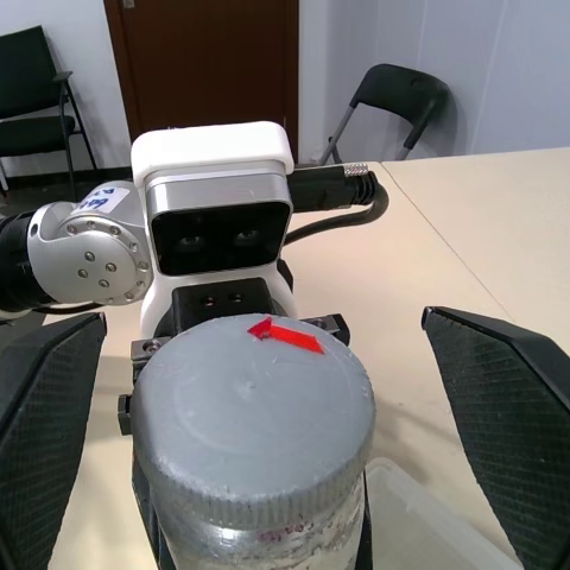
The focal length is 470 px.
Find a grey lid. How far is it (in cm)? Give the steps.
Location: (252, 428)
Endpoints: (132, 420), (373, 420)
Apparent size = 373 − 132 = 241 px
Physical size ≈ 4.2 cm
Distance from the camera = focal length × physical size / apparent size = 470 × 4.2 / 241 = 8.2 cm
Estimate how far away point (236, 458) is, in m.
0.072
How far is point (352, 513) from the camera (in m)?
0.083
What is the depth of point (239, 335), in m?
0.094
